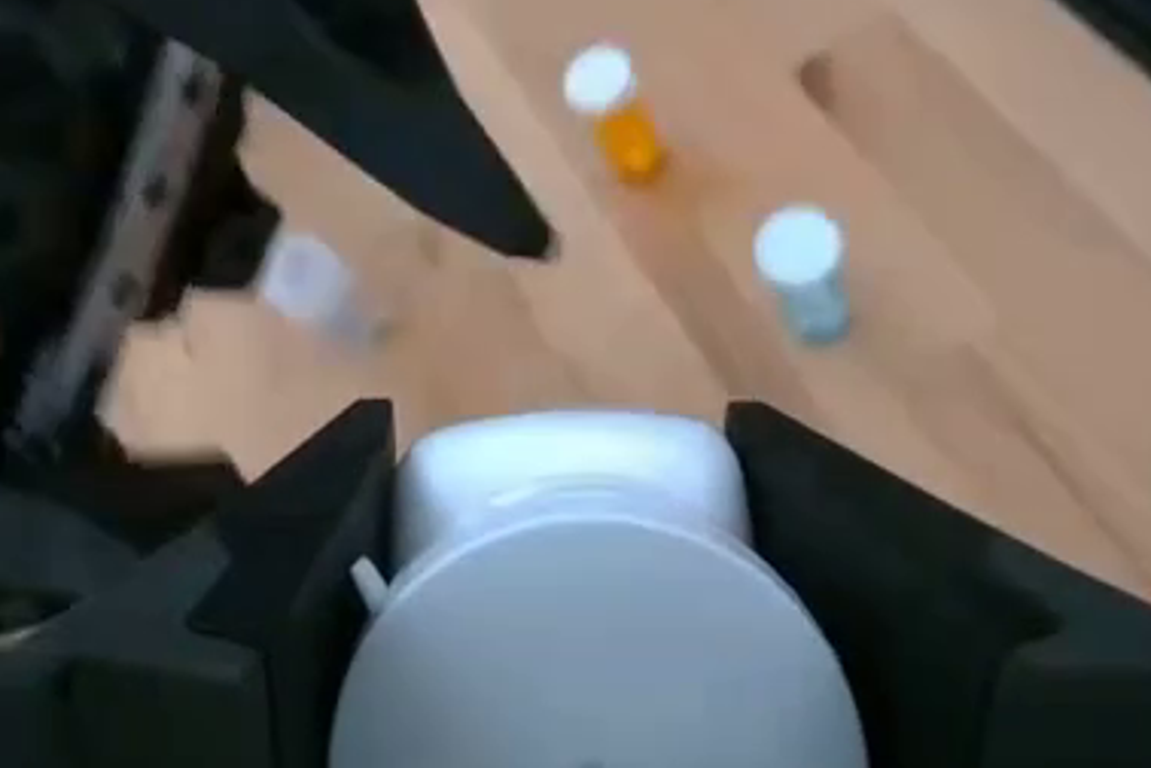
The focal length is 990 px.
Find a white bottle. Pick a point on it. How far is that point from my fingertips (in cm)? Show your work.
Where the fingertips would meet: pixel (559, 463), depth ~ 11.0 cm
White bottle: pixel (580, 620), depth ~ 6.9 cm
Ahead = object depth - fingertip depth = 6.9 - 11.0 = -4.1 cm
Right of the fingertips ~ -0.2 cm
Down from the fingertips ~ 0.4 cm
Straight-line distance = sqrt(ahead**2 + right**2 + down**2) = sqrt((-4.1)**2 + (-0.2)**2 + 0.4**2) = 4.1 cm
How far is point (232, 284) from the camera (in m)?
0.217
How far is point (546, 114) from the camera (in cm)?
44.5
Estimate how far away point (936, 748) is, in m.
0.067
